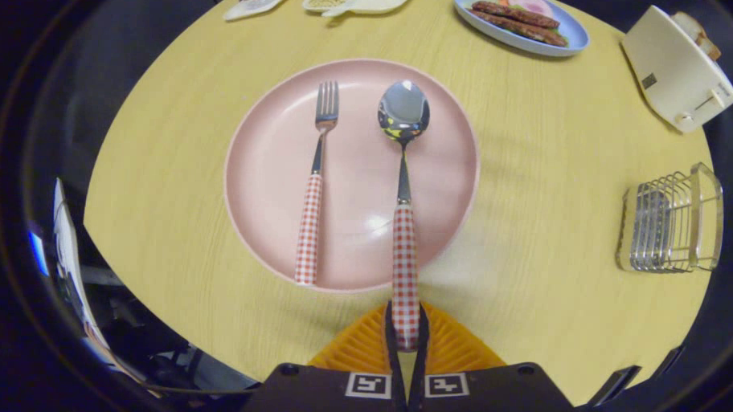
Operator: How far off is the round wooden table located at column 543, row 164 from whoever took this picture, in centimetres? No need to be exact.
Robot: 19 centimetres
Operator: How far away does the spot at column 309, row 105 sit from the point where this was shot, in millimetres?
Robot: 220 millimetres
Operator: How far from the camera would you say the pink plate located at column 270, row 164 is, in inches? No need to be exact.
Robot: 8 inches
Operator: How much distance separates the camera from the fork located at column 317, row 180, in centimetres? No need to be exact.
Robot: 19 centimetres
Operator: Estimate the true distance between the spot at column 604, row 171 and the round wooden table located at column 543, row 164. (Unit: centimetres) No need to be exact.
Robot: 8 centimetres
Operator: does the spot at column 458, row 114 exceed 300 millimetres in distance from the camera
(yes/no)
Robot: No
